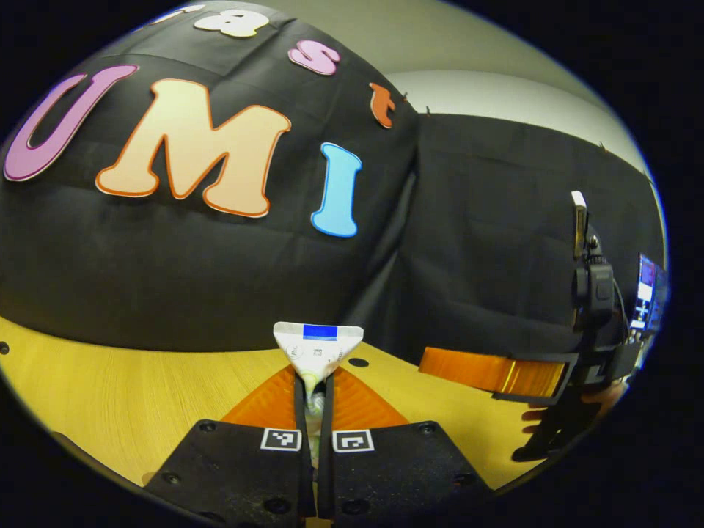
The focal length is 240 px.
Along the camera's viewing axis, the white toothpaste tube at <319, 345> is 125 mm out.
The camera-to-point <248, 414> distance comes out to 69 mm.
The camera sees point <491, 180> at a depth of 741 mm.
